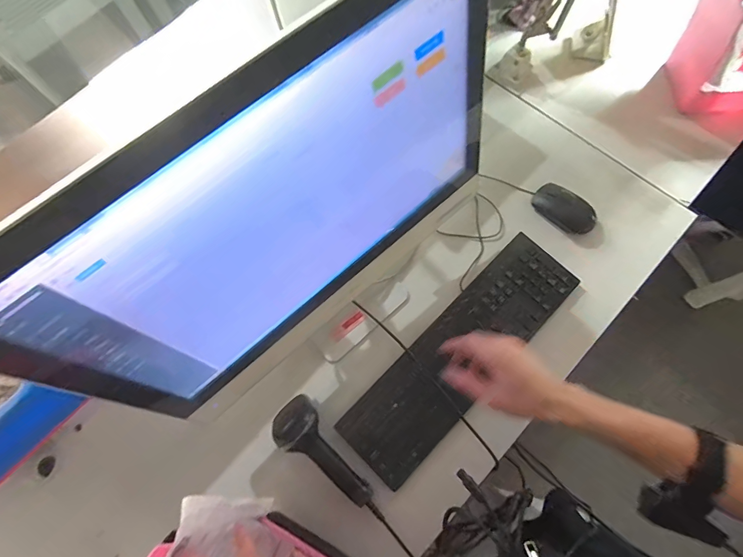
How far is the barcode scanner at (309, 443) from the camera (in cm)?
54.7
